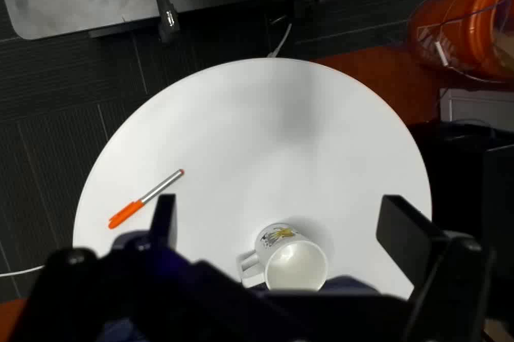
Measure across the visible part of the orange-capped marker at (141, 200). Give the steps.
Real size ≈ 14.2 cm
Opposite edges: (108, 226), (182, 170)
Size in the image = √((182 - 108)² + (226 - 170)²) = 93 px
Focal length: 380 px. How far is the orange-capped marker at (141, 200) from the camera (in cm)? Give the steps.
Depth = focal length · real size / size in the image = 380 · 14.2 / 93 = 58.0 cm
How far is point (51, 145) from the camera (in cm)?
122.5
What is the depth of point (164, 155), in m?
0.552
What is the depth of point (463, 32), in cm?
99.2
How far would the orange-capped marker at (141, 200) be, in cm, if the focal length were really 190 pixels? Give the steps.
Depth = focal length · real size / size in the image = 190 · 14.2 / 93 = 29.0 cm
